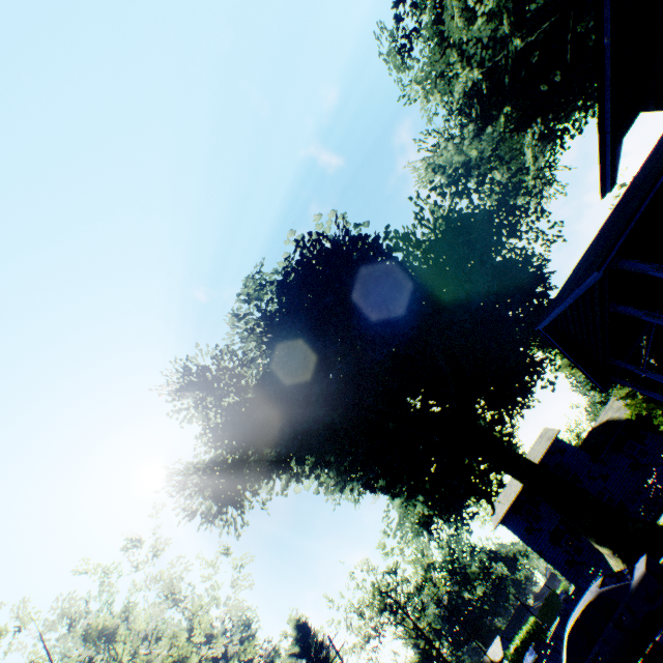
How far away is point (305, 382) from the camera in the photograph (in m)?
18.8

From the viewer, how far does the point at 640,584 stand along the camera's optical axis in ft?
24.6

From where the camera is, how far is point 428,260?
2166 cm

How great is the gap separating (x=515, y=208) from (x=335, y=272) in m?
11.1

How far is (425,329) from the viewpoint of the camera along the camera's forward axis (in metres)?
16.1

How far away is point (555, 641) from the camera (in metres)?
19.9

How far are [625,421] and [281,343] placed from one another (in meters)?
30.8

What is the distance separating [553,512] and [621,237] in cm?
3260

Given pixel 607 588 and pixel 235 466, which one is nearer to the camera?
pixel 607 588

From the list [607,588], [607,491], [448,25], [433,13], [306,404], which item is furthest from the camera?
[607,491]

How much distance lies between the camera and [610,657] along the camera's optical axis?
294 inches

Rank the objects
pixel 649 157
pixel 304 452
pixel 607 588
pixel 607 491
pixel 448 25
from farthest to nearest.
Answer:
pixel 607 491 > pixel 448 25 > pixel 304 452 > pixel 649 157 > pixel 607 588

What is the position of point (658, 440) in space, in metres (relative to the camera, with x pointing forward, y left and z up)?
(28.25, -27.85, -9.31)

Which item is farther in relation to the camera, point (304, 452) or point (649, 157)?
point (304, 452)

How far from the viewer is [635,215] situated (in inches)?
303

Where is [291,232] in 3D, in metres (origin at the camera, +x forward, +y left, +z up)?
(26.67, 3.21, 7.96)

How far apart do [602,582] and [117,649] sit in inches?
1076

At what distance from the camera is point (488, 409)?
76.2 feet

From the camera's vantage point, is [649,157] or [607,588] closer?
[607,588]

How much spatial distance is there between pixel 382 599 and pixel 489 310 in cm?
6417

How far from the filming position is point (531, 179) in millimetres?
28859

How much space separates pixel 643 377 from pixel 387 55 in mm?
36802

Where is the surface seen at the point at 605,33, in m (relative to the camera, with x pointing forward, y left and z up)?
(4.04, -3.34, 3.63)
